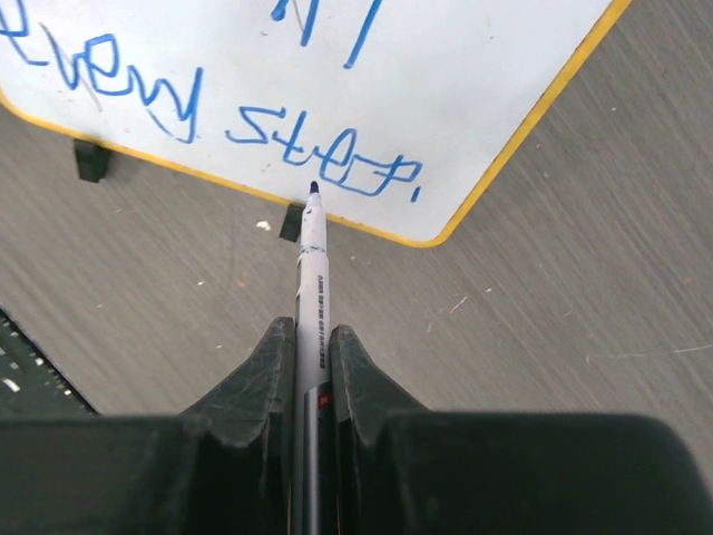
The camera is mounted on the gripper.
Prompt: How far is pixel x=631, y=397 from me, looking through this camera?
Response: 0.385 meters

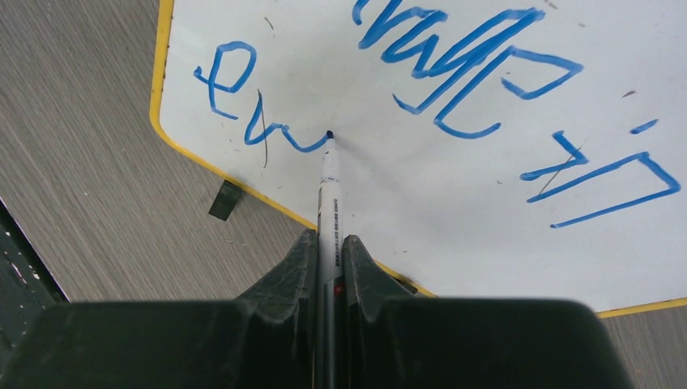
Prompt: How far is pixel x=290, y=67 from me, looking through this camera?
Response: 0.152 meters

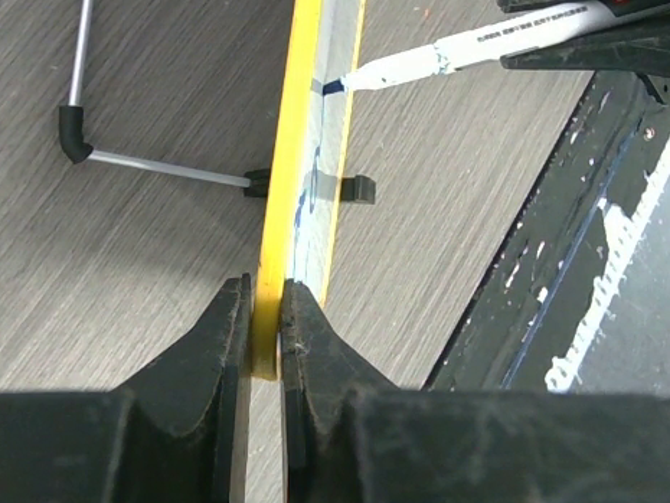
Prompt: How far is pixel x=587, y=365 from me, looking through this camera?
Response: 0.517 meters

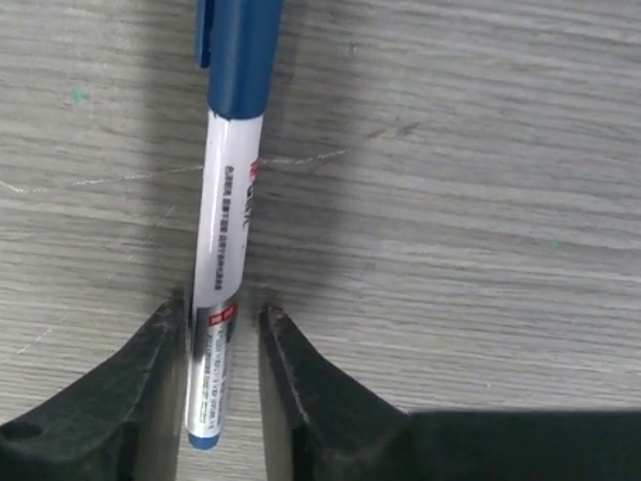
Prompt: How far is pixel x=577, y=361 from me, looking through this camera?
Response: 0.168 meters

